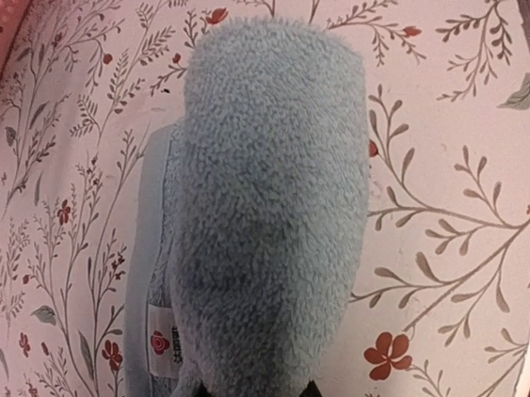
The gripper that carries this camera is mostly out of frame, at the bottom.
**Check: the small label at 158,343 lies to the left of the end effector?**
Yes.

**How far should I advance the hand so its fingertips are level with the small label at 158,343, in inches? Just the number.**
0.8

